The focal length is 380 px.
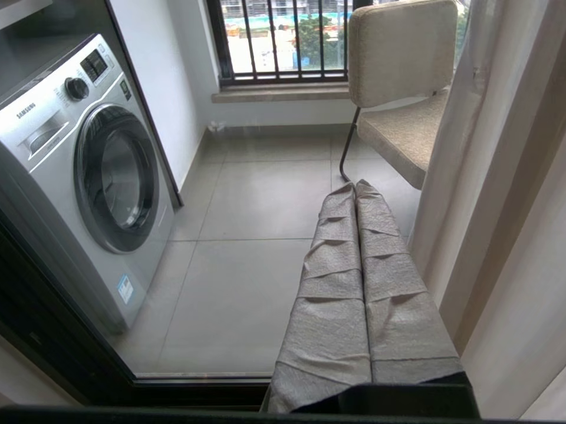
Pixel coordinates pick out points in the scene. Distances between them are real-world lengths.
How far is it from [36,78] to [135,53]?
435 mm

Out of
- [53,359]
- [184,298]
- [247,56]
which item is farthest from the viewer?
[247,56]

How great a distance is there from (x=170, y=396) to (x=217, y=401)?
4.98 inches

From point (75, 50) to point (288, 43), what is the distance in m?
0.92

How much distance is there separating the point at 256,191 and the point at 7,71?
0.89m

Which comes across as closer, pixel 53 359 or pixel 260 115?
pixel 53 359

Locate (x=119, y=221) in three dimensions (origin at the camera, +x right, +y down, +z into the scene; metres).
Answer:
(-0.460, 0.029, 1.135)

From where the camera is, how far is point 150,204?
1293 millimetres

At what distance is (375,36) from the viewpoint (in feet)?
4.24

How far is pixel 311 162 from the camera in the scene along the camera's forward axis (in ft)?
5.66

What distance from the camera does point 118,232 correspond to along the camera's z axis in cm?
112.3

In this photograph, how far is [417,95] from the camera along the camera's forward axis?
4.770 feet

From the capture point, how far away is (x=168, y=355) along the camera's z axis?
3.866 feet

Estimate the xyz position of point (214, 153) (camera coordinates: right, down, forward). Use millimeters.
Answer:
(-311, -271, 1822)

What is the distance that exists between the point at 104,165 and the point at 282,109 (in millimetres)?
926

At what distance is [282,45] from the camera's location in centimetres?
169.2

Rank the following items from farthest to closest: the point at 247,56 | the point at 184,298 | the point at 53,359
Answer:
the point at 247,56, the point at 184,298, the point at 53,359

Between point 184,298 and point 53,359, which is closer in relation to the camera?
point 53,359

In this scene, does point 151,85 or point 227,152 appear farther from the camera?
point 227,152

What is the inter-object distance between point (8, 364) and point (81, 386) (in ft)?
0.61

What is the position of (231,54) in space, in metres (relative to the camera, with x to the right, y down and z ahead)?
(-0.221, -0.702, 1.721)

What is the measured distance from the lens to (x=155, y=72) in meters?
1.40

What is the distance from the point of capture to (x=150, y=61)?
1368mm
